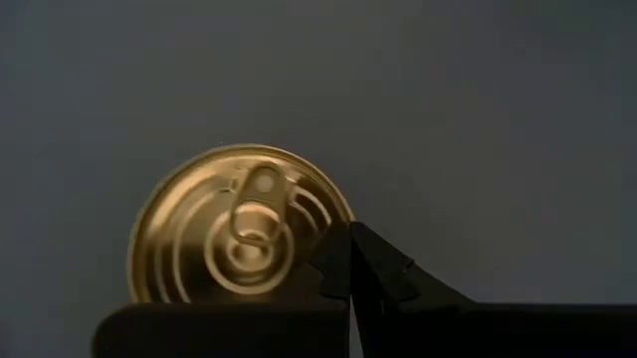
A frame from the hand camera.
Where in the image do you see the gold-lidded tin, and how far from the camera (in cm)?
(239, 224), 13.6cm

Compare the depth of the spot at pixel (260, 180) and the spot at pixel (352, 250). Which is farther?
The spot at pixel (260, 180) is further away.

